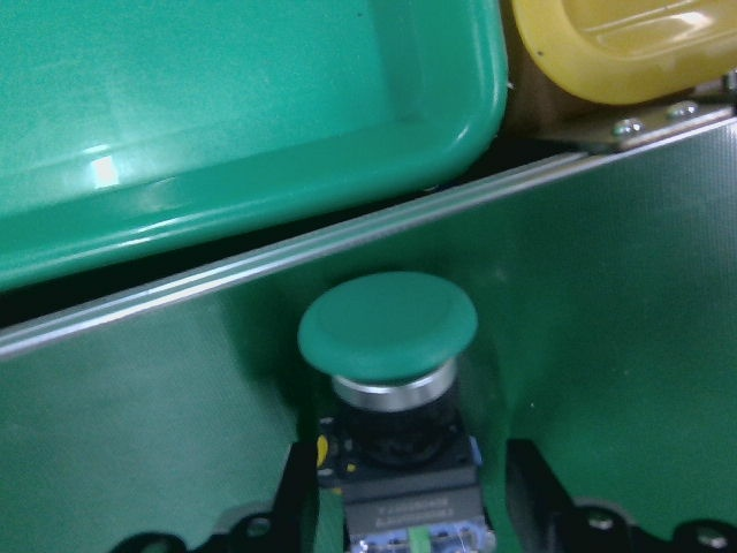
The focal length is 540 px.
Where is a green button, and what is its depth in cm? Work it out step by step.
Position in the image: (385, 327)
Opposite edges: (299, 327), (476, 327)
Size in the image = 476 - 299 = 177 px
Real size ≈ 4.1 cm
Depth = focal length · real size / size in the image = 540 · 4.1 / 177 = 12.5 cm
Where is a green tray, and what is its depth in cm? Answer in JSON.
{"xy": [167, 126], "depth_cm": 18.4}
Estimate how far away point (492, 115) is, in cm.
16.4
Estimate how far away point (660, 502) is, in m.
0.160
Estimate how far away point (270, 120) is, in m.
0.186
